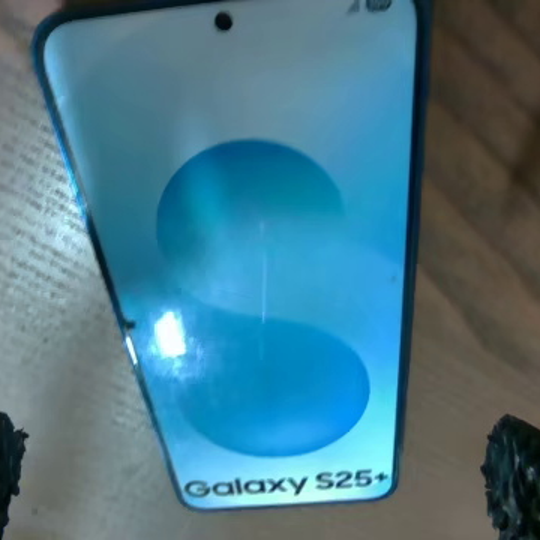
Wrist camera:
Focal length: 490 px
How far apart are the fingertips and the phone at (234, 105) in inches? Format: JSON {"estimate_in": 2.7}
